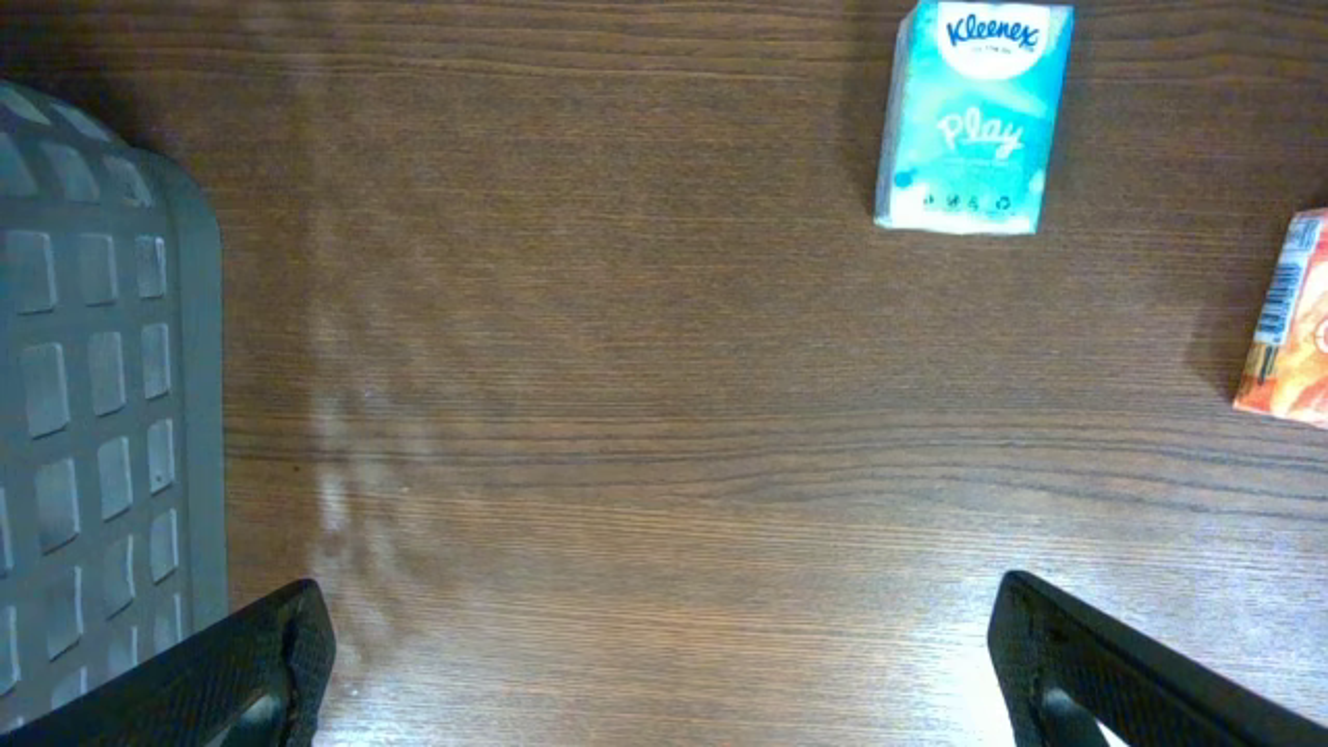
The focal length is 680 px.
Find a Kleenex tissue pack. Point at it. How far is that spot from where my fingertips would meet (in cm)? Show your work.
Where the fingertips would meet: pixel (659, 613), depth ≈ 9.5 cm
Kleenex tissue pack: pixel (984, 50), depth ≈ 22.5 cm
Forward = object depth - fingertip depth = 22.5 - 9.5 = 13.0 cm
Right of the fingertips ≈ 10.8 cm
Down from the fingertips ≈ -14.3 cm
Distance = √(forward² + right² + down²) = √(13.0² + 10.8² + (-14.3)²) = 22.1 cm
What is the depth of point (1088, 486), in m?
0.277
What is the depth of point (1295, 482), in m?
0.270
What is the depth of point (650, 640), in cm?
30.7
